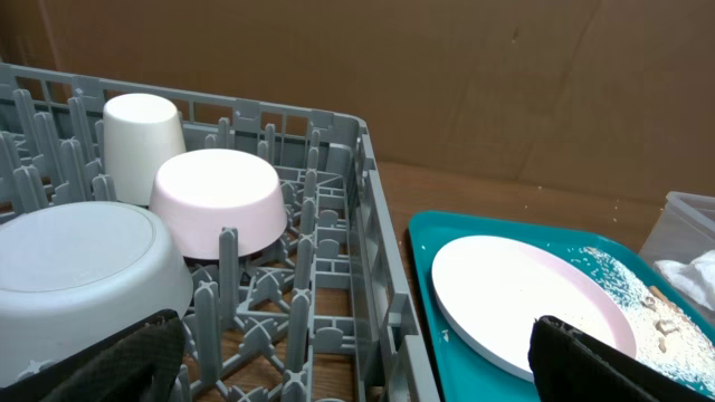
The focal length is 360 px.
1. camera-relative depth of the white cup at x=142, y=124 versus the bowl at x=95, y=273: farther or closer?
Farther
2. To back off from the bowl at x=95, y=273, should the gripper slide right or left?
Right
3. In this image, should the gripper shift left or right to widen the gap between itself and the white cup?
Right
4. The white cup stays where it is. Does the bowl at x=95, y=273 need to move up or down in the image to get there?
Up
